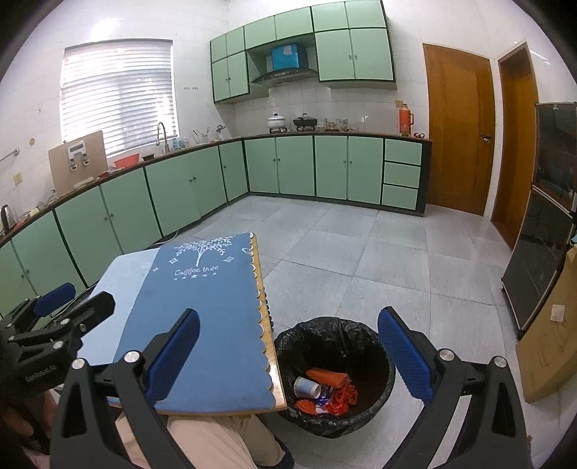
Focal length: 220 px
<question>Please report the distance between the lens and the point at 202,189.</question>
<answer>Roughly 84.5 inches</answer>
<question>the depth at the point at 259,411?</question>
<answer>Roughly 10.3 inches</answer>
<question>Distance to the point at 349,331 exceeds distance to the point at 243,420 by how much?</question>
<answer>Roughly 11.1 inches</answer>
<question>What is the depth value of the point at 169,371?</question>
<answer>Roughly 3.0 inches</answer>
<question>How far does the camera sit from the point at 479,261?</question>
<answer>Roughly 49.6 inches</answer>
<question>what depth is the point at 436,319 at</question>
<answer>Roughly 36.3 inches</answer>
